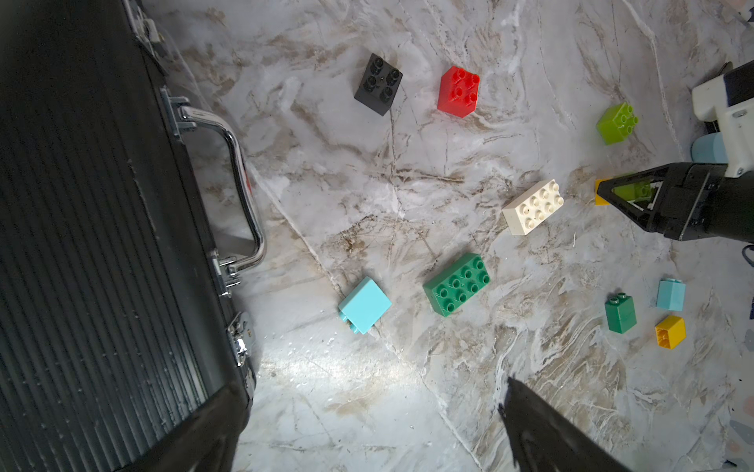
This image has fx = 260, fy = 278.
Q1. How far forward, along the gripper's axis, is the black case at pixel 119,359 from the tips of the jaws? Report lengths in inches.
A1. 1.7 in from the fingertips.

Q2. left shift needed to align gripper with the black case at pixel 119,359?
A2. Yes.

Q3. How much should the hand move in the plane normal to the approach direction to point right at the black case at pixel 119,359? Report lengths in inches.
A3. It's 5.5 in left and 1.2 in down in the gripper's frame.

